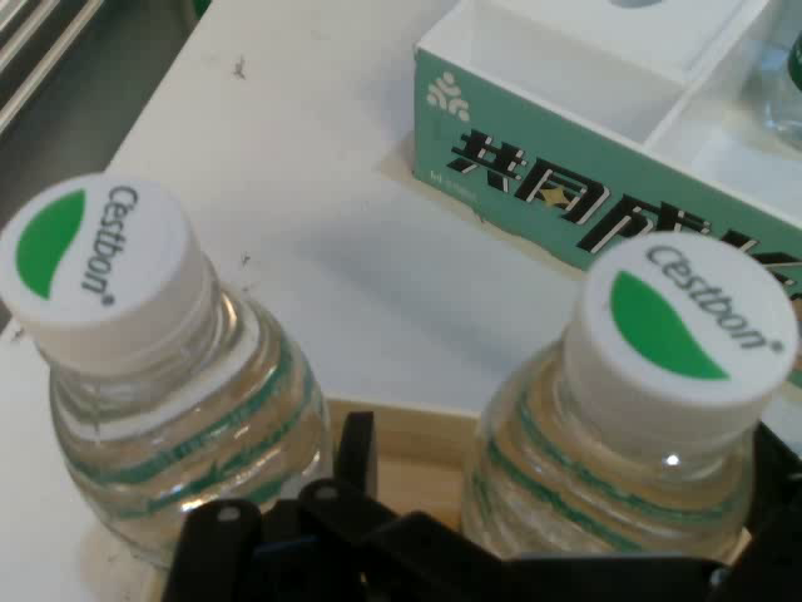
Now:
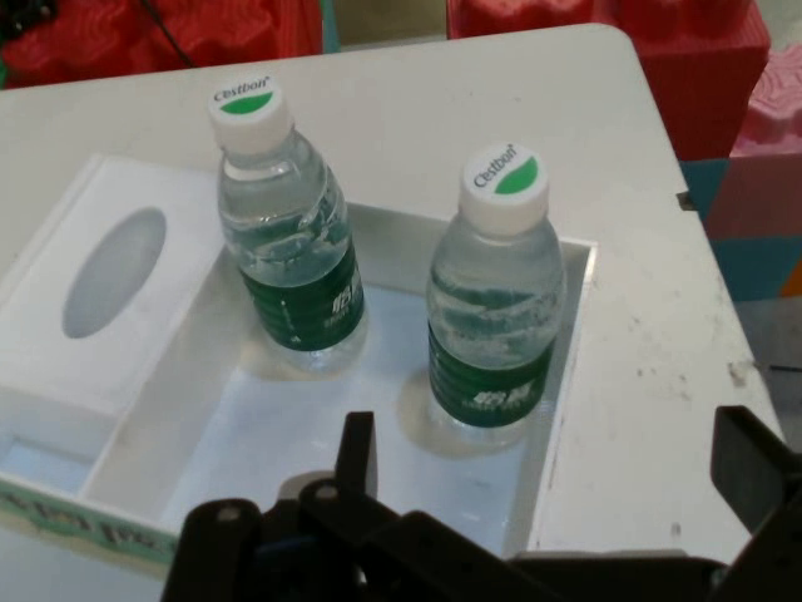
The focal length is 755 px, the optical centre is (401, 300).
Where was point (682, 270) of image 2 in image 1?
out of view
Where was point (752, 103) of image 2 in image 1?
out of view
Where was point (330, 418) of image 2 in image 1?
out of view
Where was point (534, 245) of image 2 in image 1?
out of view
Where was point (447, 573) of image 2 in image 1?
on the gripper
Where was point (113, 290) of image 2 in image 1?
out of view
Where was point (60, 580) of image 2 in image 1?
[504, 273]
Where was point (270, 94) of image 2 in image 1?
out of view
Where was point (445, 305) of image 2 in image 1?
out of view
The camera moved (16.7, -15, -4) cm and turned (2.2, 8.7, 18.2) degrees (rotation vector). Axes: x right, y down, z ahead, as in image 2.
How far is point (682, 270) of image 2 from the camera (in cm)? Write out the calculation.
In image 1: out of view, so can't triangulate
Depth ≈ 47.3 cm
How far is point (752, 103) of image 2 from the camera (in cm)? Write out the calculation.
In image 1: out of view, so can't triangulate
Depth ≈ 82.7 cm
